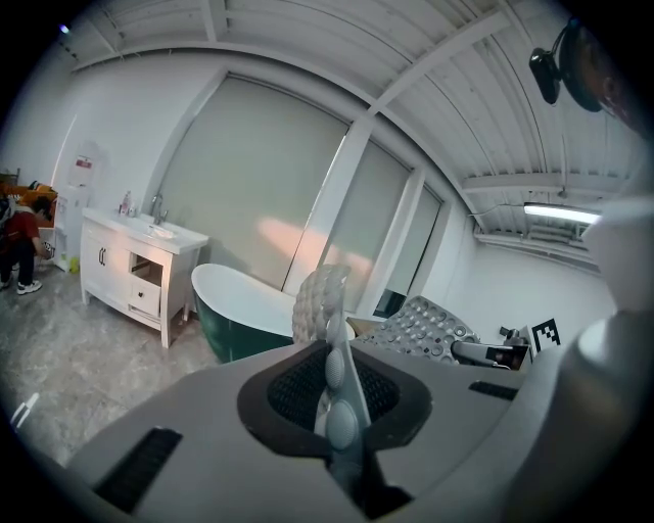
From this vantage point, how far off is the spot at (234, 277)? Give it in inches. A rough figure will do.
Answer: The depth is 46 inches.
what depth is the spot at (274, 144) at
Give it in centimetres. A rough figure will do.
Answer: I'd say 124 centimetres.
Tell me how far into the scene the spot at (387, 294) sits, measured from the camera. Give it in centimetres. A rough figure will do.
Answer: 235 centimetres, roughly.
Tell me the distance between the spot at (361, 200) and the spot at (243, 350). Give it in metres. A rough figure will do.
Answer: That's roughly 1.75 metres.
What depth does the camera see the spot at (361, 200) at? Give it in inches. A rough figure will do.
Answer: Close to 66 inches.
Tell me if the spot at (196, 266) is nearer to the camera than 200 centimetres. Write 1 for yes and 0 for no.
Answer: 1
